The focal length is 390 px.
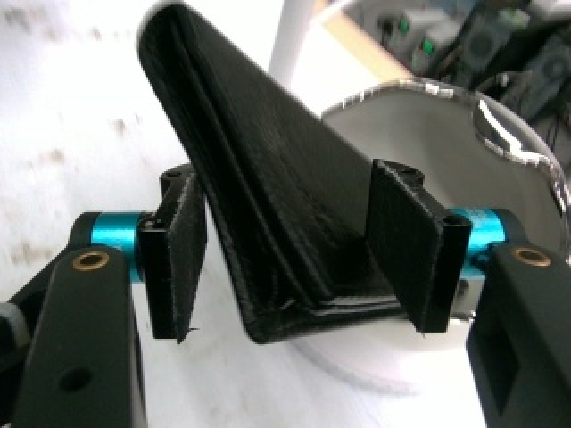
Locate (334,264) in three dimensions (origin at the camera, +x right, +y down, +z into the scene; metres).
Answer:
(0.014, 0.015, 0.117)

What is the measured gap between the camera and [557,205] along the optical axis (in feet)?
0.57

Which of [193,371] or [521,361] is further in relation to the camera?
[193,371]

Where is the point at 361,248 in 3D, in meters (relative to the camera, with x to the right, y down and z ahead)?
(0.025, 0.012, 0.132)

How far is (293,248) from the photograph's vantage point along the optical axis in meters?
0.11

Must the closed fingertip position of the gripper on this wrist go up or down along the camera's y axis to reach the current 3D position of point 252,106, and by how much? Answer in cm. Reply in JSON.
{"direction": "up", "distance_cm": 3.9}

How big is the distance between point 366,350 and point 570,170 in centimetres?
155.0

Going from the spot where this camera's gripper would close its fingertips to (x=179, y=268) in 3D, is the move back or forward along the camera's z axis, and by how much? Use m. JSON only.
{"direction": "back", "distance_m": 0.027}

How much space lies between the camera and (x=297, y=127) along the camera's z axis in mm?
134

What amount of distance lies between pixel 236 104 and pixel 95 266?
6.2 centimetres

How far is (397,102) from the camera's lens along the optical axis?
213 millimetres

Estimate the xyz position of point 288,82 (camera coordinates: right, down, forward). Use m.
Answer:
(0.002, -0.097, 0.287)

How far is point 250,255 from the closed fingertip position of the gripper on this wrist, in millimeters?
12

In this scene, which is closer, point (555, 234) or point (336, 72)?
point (555, 234)

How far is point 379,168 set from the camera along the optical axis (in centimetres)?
11.6

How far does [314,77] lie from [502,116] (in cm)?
21.0

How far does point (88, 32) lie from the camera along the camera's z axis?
336 mm

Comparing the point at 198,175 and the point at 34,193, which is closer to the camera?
the point at 198,175

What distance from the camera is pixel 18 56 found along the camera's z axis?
30.0 cm

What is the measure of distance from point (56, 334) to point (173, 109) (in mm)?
71

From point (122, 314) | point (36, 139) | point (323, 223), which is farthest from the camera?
point (36, 139)

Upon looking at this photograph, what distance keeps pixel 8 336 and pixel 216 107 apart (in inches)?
2.86

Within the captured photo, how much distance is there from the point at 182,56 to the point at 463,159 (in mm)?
163

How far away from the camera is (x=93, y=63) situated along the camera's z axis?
12.41 inches

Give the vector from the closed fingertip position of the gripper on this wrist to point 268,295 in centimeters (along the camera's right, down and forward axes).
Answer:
(-0.5, 1.7, 0.1)

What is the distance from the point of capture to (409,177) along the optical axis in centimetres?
10.5

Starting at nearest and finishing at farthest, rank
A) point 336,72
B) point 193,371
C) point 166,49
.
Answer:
point 166,49 < point 193,371 < point 336,72
